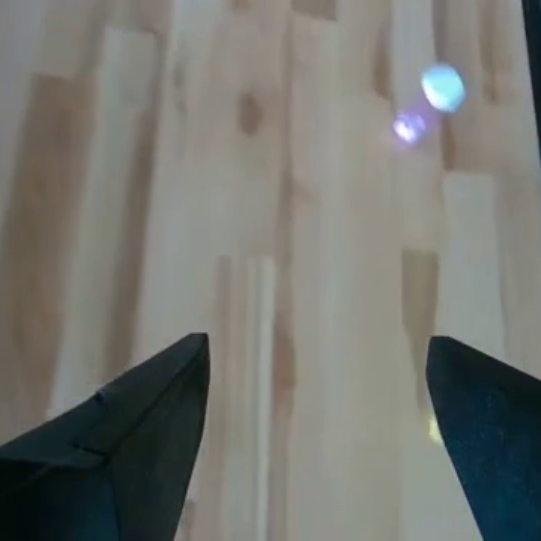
Input: Say whether the white cap is less than 660 millimetres from the pincer tips.
Output: Yes.
